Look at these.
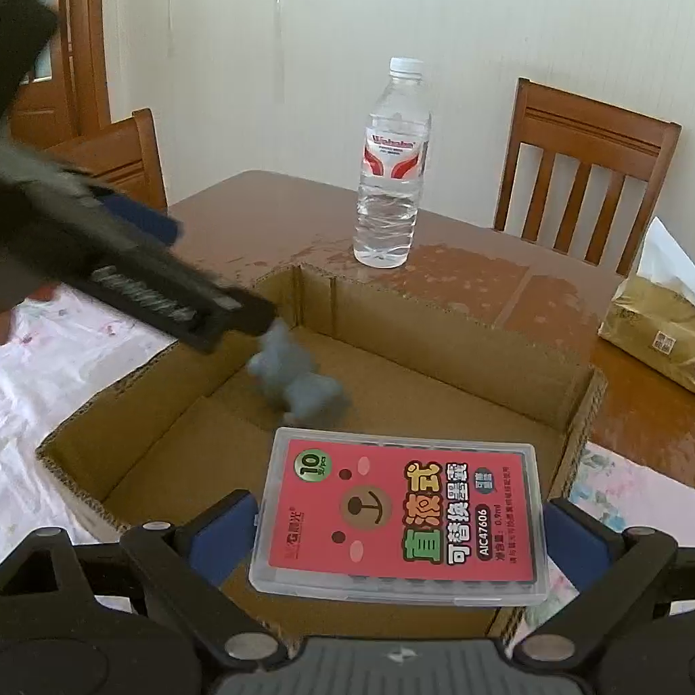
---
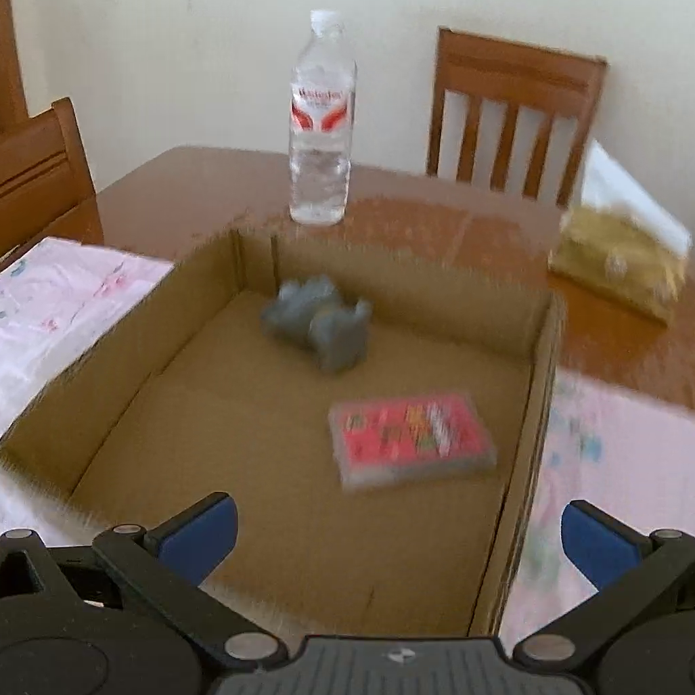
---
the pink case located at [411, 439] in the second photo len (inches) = 3.5
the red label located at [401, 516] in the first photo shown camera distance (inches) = 5.3
